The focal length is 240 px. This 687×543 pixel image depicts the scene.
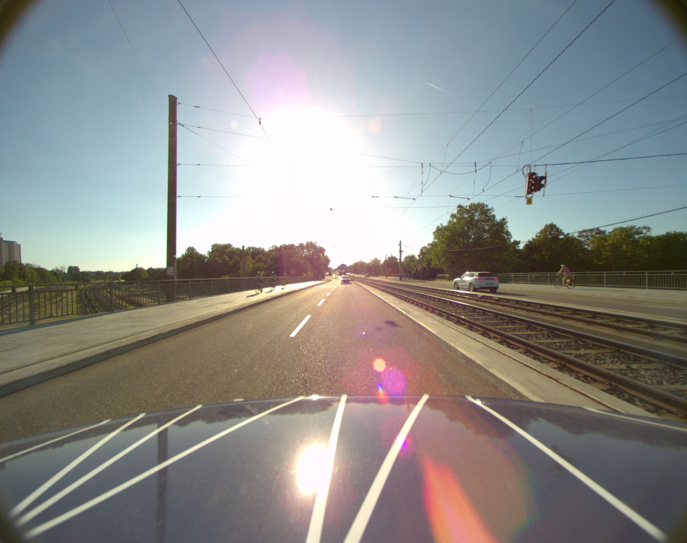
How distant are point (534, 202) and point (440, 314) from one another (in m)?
9.54

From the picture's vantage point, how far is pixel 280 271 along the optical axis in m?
72.5

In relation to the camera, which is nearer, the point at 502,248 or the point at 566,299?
the point at 566,299

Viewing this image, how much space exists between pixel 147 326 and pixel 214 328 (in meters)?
1.92

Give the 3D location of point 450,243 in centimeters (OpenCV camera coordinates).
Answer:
(1949, -568, 4434)

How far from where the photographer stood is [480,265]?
40029 mm

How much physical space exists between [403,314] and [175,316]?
27.8ft

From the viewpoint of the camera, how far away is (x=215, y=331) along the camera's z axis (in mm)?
7431

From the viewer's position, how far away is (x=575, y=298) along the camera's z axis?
50.3 ft

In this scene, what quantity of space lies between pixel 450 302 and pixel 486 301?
2.13m

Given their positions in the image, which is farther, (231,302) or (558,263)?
(558,263)

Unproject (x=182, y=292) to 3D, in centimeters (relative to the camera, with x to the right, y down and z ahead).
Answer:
(-927, 102, 1376)

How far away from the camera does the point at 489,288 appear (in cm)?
1796

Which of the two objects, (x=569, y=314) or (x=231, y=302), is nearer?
(x=569, y=314)

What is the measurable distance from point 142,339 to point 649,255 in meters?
64.7

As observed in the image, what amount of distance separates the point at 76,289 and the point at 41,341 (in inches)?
131

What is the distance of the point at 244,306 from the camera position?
39.4 ft

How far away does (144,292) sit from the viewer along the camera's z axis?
1123cm

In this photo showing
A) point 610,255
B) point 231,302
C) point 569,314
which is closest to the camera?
point 569,314

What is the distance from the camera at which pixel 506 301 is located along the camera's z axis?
1171 cm

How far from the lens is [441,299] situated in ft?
44.1

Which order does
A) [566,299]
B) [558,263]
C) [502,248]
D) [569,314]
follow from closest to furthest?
[569,314] < [566,299] < [502,248] < [558,263]

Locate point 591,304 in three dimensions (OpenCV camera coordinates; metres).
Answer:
(12.33, 1.52, 12.04)
